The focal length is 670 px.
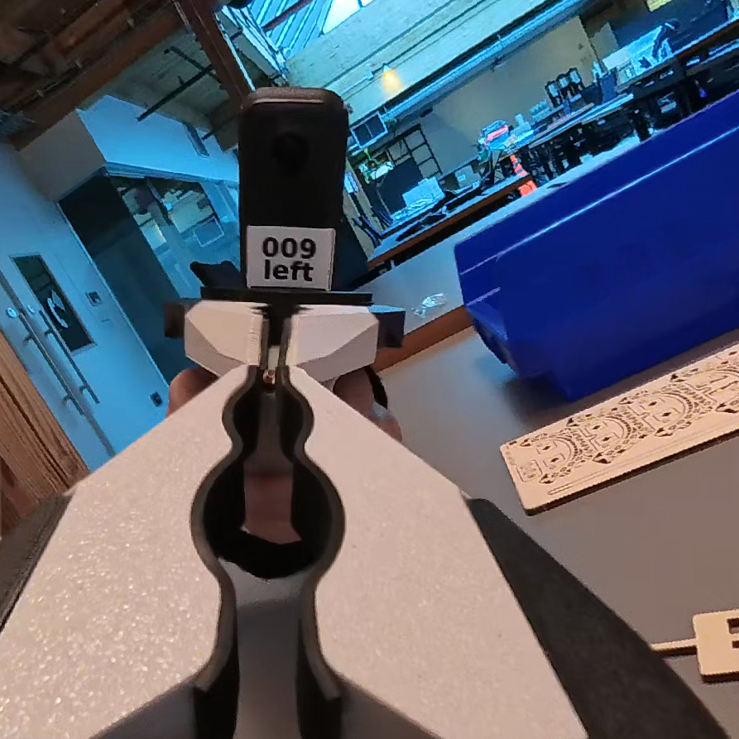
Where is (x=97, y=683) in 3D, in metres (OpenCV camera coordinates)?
(-0.028, 0.033, 0.062)

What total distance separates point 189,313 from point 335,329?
2.00 inches

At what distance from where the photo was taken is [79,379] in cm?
442.1

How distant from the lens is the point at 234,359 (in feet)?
0.55

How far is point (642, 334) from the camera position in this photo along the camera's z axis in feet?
1.37

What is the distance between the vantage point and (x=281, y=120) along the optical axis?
0.28 metres

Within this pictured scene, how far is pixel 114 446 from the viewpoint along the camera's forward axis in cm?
444.3

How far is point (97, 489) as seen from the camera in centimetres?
9.0

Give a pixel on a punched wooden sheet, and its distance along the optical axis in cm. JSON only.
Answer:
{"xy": [711, 410], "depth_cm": 33.7}

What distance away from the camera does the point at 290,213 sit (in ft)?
0.97

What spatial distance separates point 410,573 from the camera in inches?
3.23

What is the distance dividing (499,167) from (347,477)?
5.42 metres

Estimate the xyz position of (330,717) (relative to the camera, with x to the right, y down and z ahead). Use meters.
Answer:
(-0.005, 0.038, 0.069)
